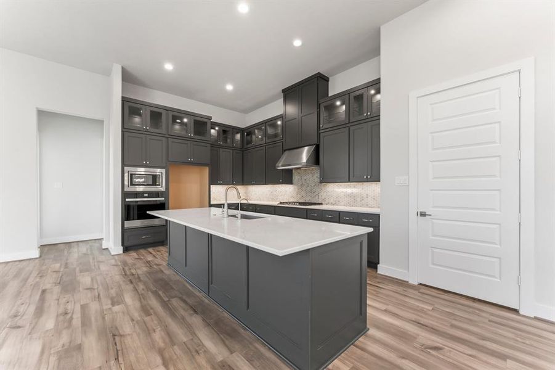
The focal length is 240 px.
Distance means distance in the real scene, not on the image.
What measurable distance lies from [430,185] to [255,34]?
312 centimetres

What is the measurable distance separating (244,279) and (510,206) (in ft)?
8.69

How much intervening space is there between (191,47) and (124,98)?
5.87ft

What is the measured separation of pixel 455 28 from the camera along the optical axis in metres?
2.65

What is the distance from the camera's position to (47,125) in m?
4.88

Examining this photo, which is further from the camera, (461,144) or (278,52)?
(278,52)

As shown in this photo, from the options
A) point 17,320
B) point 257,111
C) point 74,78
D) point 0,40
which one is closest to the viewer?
point 17,320

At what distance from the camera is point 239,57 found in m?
4.05

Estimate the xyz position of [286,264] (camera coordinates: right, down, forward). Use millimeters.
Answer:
(65, 555, 1658)

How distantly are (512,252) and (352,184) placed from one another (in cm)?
245

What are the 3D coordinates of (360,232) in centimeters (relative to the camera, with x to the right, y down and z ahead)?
(64, 36, 181)

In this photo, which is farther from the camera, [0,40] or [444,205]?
[0,40]

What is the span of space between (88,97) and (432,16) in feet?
18.9

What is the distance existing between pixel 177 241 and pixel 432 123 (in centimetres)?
366

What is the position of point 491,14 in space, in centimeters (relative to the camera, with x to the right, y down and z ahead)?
(218, -174, 242)

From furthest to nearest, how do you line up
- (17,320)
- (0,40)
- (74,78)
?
(74,78)
(0,40)
(17,320)

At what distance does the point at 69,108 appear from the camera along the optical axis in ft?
14.3

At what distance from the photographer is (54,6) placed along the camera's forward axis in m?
2.89

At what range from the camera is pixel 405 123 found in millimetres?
3066

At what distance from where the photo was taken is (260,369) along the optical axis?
1562 millimetres

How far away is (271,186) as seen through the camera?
6.43 m

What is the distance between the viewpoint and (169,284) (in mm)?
2955
